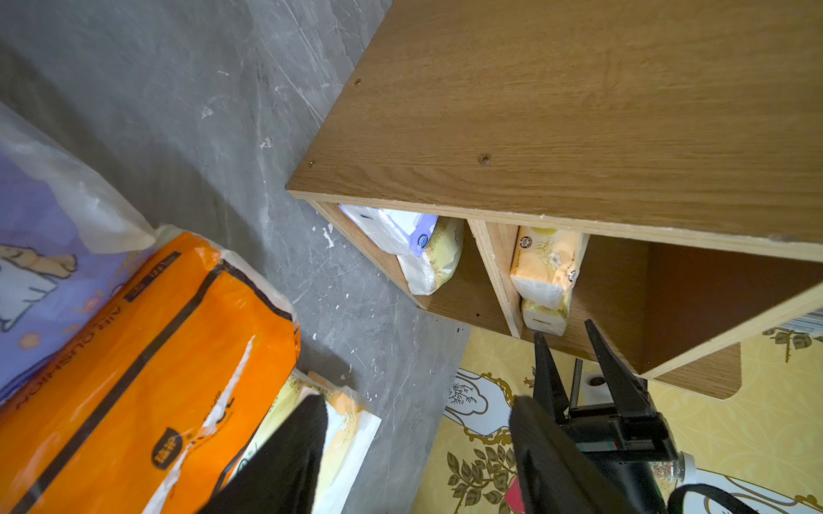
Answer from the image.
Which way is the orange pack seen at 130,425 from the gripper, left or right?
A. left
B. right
A.
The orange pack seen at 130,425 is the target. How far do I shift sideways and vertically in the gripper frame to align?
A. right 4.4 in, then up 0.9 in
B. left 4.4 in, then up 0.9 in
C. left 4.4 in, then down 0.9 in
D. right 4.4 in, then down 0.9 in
C.
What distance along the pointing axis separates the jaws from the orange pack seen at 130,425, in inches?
0.4 in
